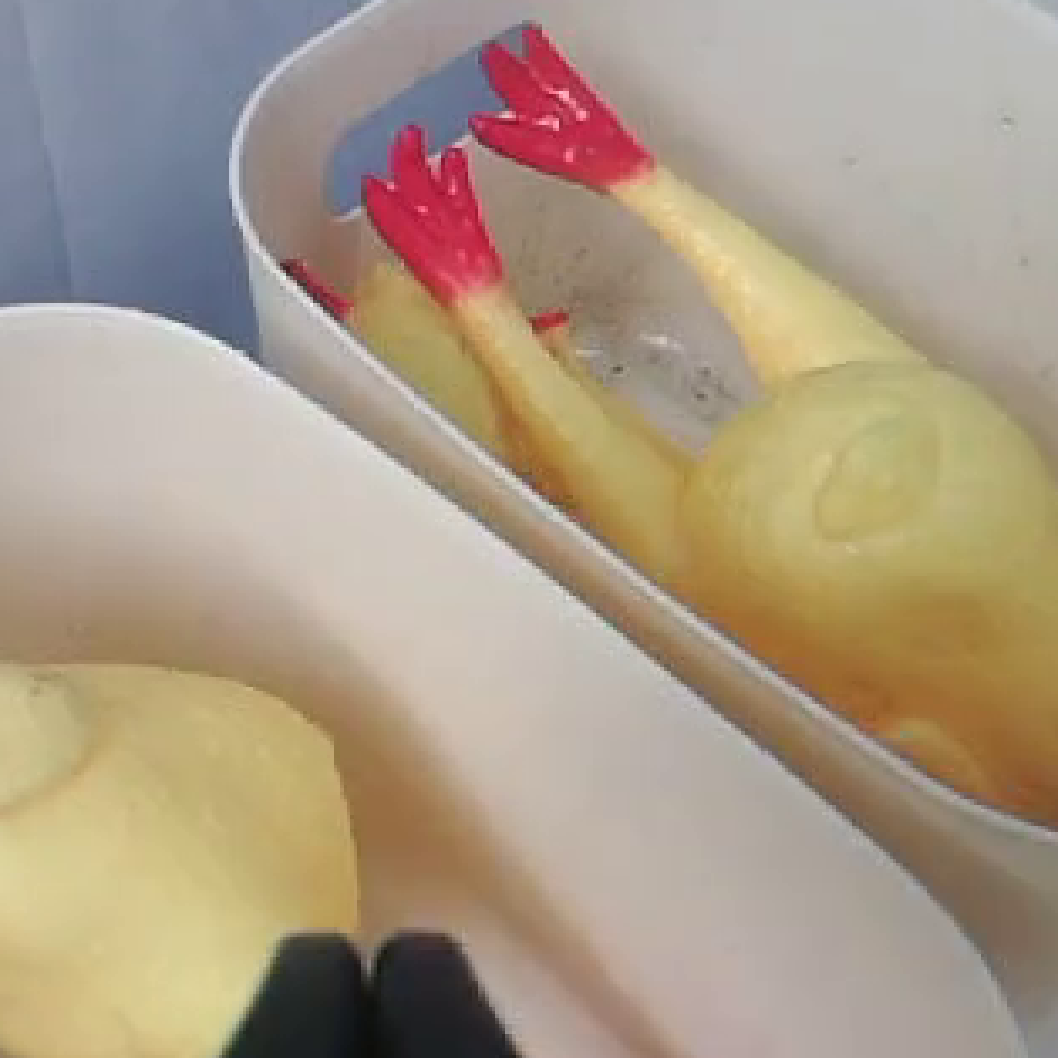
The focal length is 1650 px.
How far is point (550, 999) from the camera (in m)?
0.362
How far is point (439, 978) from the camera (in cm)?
10.7
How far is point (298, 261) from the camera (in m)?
0.390
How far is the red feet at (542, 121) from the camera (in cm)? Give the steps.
True size: about 4.2 cm
Edge pixels: (483, 55), (605, 191)
Size in pixels = sqrt((605 - 483)^2 + (191 - 55)^2) = 183 px
Distance = focal length * true size / size in pixels = 1650 * 4.2 / 183 = 37.9 cm
